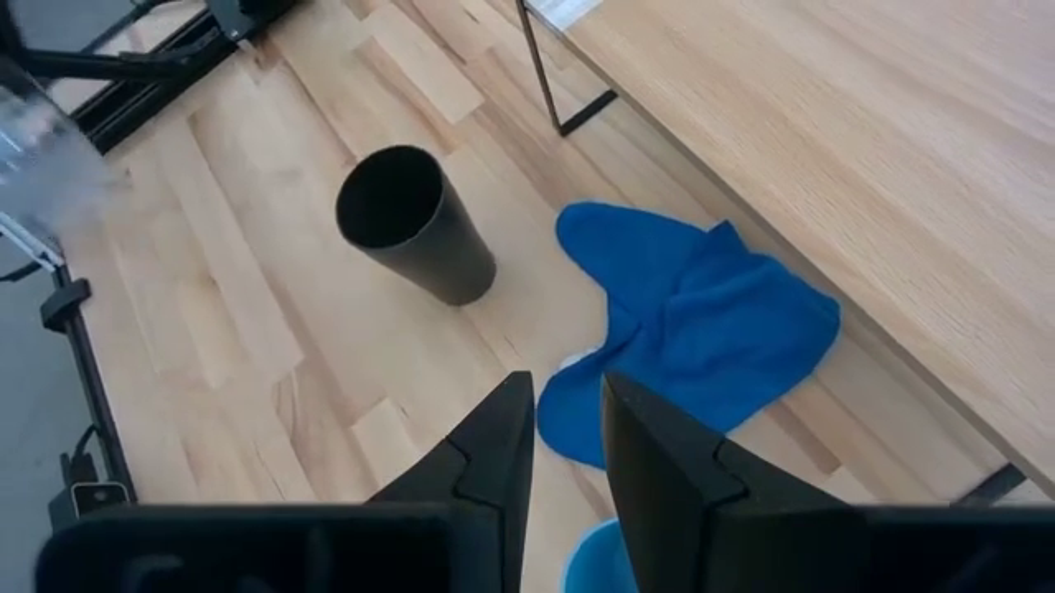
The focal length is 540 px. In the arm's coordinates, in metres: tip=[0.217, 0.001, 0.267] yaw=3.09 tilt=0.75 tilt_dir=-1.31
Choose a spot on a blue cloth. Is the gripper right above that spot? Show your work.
Blue cloth: pixel (701, 336)
Going straight down, the gripper lands at: (654, 465)
Gap right in the image ≈ 0.039 m
Gap up in the image ≈ 0.084 m
Image right, in the arm's axes = (cos(yaw), sin(yaw)) = (cos(3.09), sin(3.09)) = (-0.999, 0.052)
Image up, in the arm's axes = (-sin(yaw), cos(yaw)) = (-0.052, -0.999)
Move = gap right * image right + gap up * image up = 0.039 * (-0.999, 0.052) + 0.084 * (-0.052, -0.999) = (-0.043, -0.082) m
Target = tip + move = (0.217, 0.001) + (-0.043, -0.082) = (0.174, -0.081) m
Distance to move = sqrt((-0.043)^2 + (-0.082)^2) = 0.093 m
Lined up (within 0.02 m)? 0.093 >= 0.02, so no
